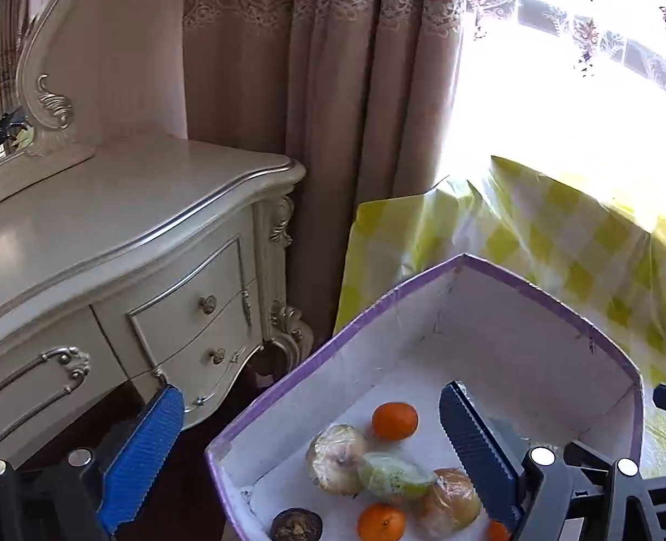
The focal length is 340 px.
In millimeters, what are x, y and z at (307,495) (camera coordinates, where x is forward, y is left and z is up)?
(238, 19, -189)

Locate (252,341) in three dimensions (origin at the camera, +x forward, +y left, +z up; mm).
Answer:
(635, 157, -138)

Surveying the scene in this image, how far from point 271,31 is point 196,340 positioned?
546 mm

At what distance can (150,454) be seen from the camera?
0.247 feet

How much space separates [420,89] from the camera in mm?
416

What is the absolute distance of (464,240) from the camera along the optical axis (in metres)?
0.363

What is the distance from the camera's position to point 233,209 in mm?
447

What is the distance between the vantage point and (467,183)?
362 mm

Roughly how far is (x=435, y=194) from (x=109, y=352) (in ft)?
1.379

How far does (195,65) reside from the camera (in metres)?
0.632

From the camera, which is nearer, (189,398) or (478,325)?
(478,325)

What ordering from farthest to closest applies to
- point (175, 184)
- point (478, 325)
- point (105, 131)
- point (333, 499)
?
1. point (105, 131)
2. point (175, 184)
3. point (478, 325)
4. point (333, 499)

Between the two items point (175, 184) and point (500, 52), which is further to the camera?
point (500, 52)

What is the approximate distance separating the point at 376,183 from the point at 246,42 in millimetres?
377

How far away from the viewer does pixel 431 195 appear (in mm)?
307

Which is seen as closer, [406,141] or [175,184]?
[175,184]

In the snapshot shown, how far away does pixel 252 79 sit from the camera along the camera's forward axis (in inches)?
21.86

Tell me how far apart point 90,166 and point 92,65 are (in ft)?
0.760

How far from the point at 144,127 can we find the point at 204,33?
0.868 feet

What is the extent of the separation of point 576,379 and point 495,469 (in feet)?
1.026

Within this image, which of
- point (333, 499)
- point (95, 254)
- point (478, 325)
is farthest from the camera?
point (478, 325)

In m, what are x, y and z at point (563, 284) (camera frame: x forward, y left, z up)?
(0.492, -0.406, -0.016)

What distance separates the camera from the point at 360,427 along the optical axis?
0.968 ft
